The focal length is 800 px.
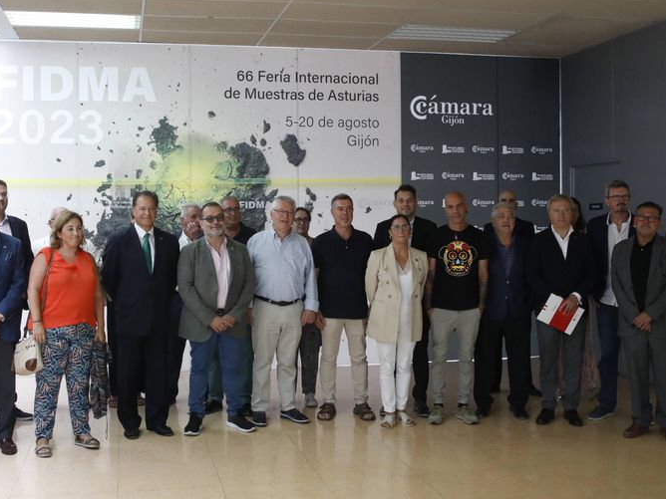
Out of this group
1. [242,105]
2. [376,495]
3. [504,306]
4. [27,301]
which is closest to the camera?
[376,495]

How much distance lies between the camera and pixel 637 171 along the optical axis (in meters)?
7.73

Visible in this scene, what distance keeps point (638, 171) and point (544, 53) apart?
1822 millimetres

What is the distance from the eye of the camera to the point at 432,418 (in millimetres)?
5819

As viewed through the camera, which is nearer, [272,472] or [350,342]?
[272,472]

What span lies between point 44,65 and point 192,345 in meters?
3.77

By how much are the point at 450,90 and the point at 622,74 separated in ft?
5.76

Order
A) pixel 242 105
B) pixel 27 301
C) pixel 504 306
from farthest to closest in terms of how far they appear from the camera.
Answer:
pixel 242 105, pixel 504 306, pixel 27 301

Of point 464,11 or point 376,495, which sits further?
point 464,11

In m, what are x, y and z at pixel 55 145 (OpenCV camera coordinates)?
(-2.77, -1.03, 7.76)

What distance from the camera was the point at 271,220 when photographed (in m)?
5.81

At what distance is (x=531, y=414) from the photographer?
621 cm

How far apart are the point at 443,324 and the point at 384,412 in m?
0.77

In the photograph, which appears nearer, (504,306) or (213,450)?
(213,450)

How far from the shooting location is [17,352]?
4.94 meters

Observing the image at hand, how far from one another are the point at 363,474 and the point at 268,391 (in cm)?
129

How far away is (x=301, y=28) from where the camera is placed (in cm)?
751

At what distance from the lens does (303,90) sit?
329 inches

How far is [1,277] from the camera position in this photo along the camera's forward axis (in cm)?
498

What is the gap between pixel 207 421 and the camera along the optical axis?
5823 mm

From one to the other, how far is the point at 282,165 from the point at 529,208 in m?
2.78

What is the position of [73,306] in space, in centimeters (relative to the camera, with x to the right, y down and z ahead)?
(-165, 36, 498)

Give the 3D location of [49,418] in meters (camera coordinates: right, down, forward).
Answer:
(-1.81, 1.08, 5.02)
